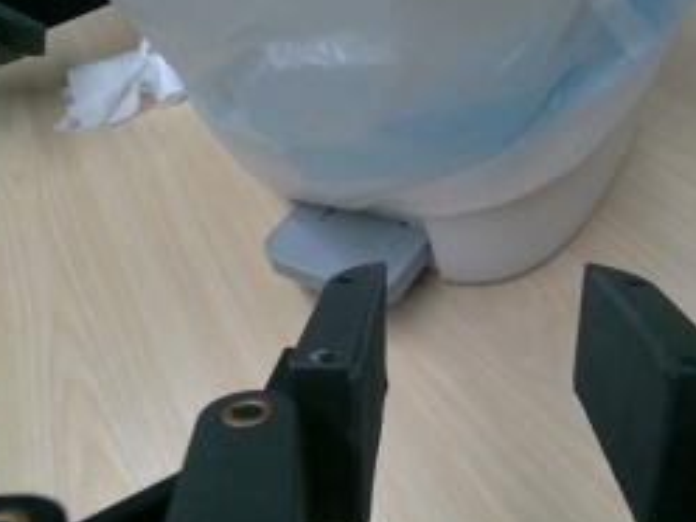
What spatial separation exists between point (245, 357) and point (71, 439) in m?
0.076

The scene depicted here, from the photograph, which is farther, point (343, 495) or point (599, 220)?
point (599, 220)

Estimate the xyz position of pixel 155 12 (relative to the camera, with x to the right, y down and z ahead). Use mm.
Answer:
(-53, -69, 178)

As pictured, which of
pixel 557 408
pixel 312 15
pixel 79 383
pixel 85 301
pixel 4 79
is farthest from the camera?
pixel 4 79

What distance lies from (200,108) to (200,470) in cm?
17.3

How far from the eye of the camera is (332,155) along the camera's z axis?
0.643 feet

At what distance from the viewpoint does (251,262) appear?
0.996 ft

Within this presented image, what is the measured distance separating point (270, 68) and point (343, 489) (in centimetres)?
13.0

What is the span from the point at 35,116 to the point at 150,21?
319 mm

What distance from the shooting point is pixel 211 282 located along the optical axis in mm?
302

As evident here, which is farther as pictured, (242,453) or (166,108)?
(166,108)

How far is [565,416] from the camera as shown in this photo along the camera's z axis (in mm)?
210

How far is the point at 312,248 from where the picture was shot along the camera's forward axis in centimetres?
25.6

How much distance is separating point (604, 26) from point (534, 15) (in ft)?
0.097

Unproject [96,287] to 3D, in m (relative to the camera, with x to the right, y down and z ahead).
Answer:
(-0.123, 0.013, 0.320)

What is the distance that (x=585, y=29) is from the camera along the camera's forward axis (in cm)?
17.1

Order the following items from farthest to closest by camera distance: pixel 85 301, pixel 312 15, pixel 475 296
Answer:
pixel 85 301
pixel 475 296
pixel 312 15

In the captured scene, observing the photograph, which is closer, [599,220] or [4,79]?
[599,220]

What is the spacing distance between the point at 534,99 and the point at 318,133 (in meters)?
0.065

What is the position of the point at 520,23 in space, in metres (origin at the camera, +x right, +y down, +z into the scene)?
(0.047, -0.064, 0.160)

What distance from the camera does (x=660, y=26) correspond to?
0.183 m

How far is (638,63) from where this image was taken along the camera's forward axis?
182 mm

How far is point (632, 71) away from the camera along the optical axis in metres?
0.183
